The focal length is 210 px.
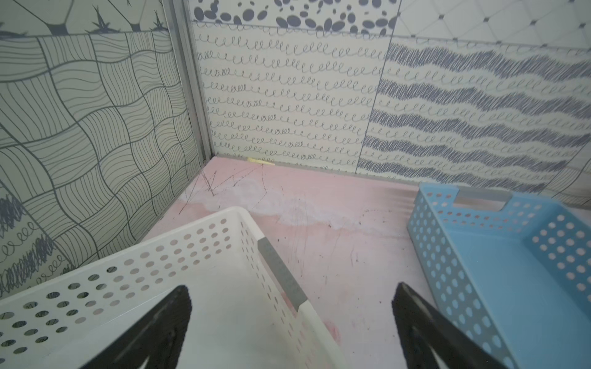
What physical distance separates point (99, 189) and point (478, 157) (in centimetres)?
69.9

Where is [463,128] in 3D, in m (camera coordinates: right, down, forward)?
(0.350, -0.098, 0.422)

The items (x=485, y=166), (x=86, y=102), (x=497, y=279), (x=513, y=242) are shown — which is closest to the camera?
(x=86, y=102)

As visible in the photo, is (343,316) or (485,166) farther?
(485,166)

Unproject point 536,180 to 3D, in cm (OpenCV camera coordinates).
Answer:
(53.7, 0.2, 45.2)

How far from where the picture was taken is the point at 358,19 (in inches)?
14.18

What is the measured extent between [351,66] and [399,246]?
12.55 inches

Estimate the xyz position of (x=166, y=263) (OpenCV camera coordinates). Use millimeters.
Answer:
(-150, 94, 248)

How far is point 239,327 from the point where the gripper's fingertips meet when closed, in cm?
19.0

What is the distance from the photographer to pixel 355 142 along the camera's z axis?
1.573 ft

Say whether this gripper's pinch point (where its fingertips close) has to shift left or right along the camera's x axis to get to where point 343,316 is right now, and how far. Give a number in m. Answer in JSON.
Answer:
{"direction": "right", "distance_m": 0.064}

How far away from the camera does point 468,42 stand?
35.0 cm

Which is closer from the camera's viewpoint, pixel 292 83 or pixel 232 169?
pixel 292 83

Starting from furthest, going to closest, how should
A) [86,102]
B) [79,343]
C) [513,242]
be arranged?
1. [513,242]
2. [86,102]
3. [79,343]

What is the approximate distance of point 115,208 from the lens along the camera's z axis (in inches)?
12.80

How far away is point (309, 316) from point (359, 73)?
39.6 cm

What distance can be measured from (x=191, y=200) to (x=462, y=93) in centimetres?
54.9

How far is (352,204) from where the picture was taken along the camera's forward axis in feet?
1.343

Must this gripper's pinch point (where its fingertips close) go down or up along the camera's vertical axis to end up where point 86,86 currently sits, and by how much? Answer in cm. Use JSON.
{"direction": "up", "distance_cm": 16.3}

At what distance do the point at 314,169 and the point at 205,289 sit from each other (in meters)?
0.347

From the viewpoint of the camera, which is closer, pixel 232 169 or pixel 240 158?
pixel 232 169

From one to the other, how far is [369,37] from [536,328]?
0.451 metres

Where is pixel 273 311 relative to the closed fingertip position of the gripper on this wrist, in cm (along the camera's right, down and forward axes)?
(-2.1, 9.4, 14.9)

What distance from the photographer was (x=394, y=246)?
13.25 inches

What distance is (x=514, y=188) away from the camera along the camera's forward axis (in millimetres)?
473

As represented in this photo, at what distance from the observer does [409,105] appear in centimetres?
41.6

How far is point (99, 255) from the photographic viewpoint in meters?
0.308
